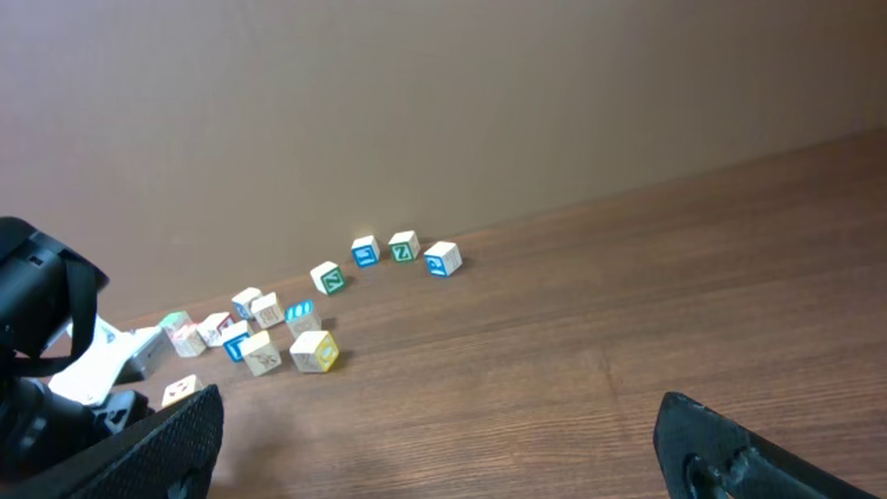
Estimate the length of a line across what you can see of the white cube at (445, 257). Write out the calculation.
Actual size ≈ 4.0 cm
Edges: (428, 266), (458, 251)
Size in pixels = √((458 − 428)² + (266 − 251)²) = 34 px
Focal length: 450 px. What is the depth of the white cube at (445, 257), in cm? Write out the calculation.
Depth = focal length × actual size / size in pixels = 450 × 4.0 / 34 = 52.9 cm
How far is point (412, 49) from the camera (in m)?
0.537
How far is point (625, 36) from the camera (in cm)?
52.3
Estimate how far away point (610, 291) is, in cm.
41.9
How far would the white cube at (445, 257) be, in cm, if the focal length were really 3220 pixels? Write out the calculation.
Depth = focal length × actual size / size in pixels = 3220 × 4.0 / 34 = 378.8 cm
